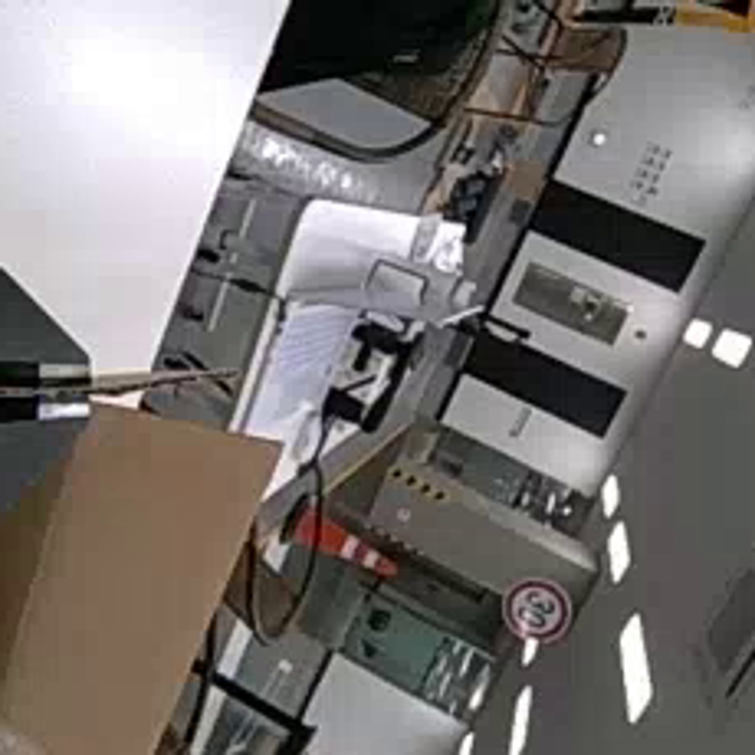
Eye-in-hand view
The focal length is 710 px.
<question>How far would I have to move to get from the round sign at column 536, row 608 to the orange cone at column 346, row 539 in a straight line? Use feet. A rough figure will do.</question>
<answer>5</answer>
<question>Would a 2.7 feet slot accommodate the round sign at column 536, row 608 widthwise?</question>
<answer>Yes.</answer>
